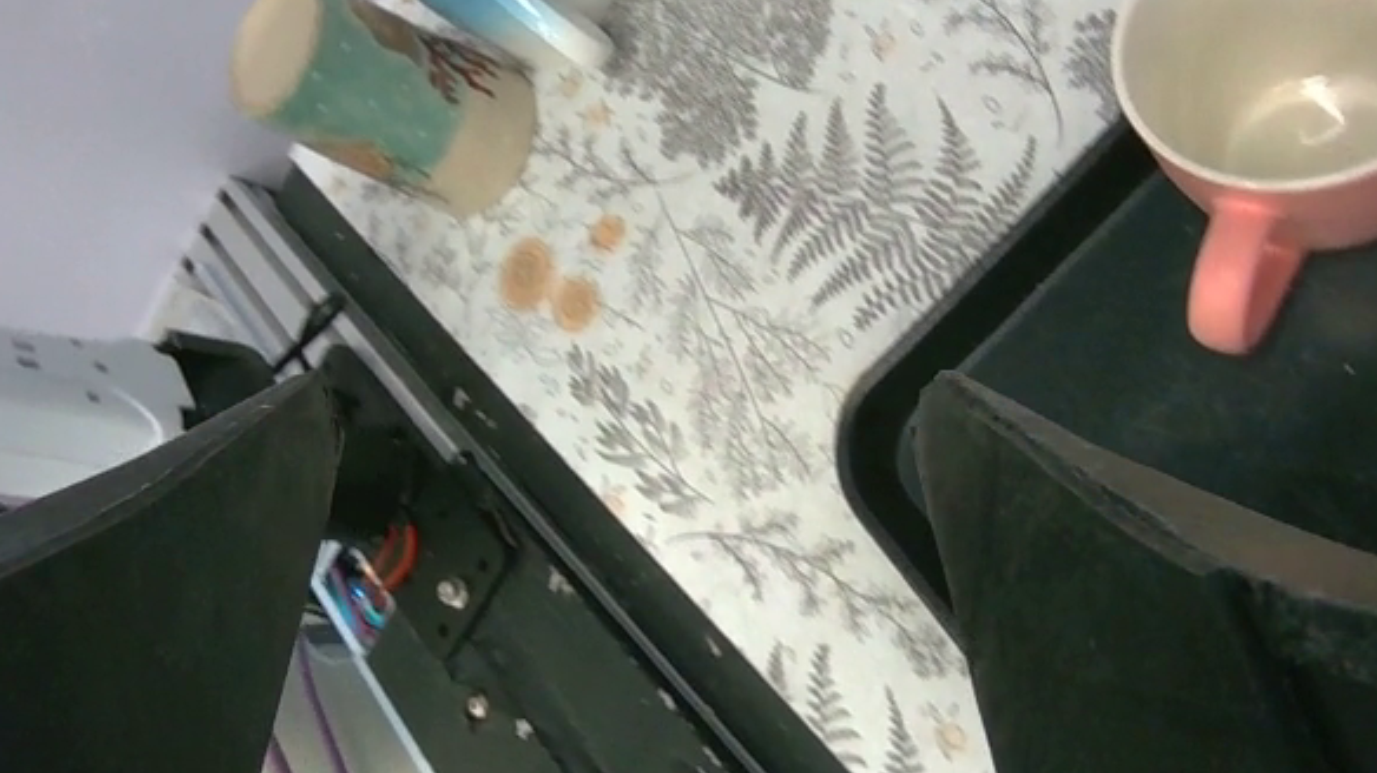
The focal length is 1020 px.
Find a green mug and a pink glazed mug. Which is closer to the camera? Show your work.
Green mug: at (387, 97), depth ≈ 49.2 cm
Pink glazed mug: at (1309, 15), depth ≈ 29.2 cm
Depths: 29.2 < 49.2
Answer: pink glazed mug
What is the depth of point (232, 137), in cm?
73.8
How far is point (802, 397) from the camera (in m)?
0.423
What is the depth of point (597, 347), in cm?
49.6
